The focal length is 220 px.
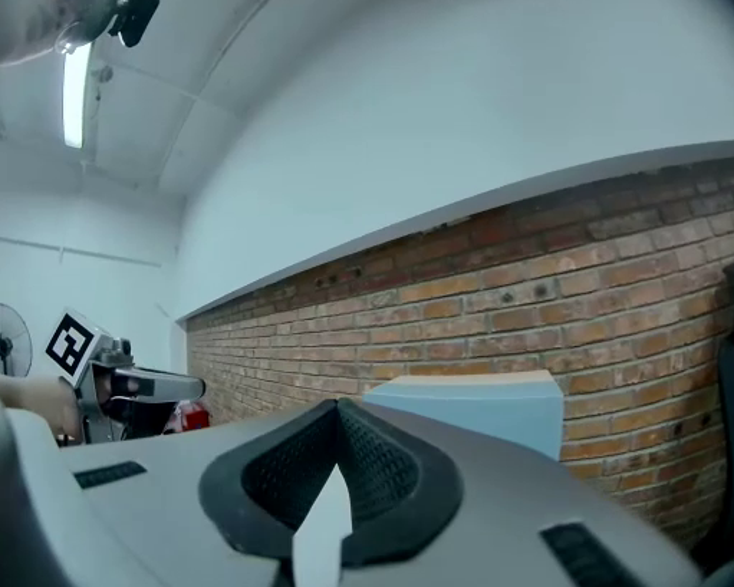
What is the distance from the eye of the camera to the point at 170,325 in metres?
1.97

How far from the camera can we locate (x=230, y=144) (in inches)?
57.84

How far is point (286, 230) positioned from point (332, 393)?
67.6 centimetres

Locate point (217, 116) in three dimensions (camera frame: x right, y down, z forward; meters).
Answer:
(-1.297, -1.631, 1.364)

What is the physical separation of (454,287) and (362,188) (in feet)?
1.31

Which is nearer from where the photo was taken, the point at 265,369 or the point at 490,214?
the point at 490,214

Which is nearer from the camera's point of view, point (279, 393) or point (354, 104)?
point (354, 104)

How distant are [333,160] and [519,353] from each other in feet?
2.74

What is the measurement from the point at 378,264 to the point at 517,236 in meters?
0.43

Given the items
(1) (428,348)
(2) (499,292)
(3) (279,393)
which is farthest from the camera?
(3) (279,393)

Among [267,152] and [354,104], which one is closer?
[354,104]

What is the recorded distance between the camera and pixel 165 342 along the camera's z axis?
6.272ft

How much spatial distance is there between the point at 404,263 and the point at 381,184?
25.0 cm

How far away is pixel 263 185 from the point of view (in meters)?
0.98

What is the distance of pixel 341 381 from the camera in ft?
2.52

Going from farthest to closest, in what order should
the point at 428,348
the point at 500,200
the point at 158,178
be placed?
the point at 158,178
the point at 428,348
the point at 500,200

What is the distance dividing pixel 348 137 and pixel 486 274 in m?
0.65

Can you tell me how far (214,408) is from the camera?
1.42 meters

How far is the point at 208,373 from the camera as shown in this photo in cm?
152.5

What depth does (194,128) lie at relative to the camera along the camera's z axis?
1.37 metres

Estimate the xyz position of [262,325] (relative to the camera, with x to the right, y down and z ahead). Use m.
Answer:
(-0.571, 0.174, 1.093)

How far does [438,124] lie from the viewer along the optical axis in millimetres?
509

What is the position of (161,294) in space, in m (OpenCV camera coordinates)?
(-2.463, 0.008, 1.949)
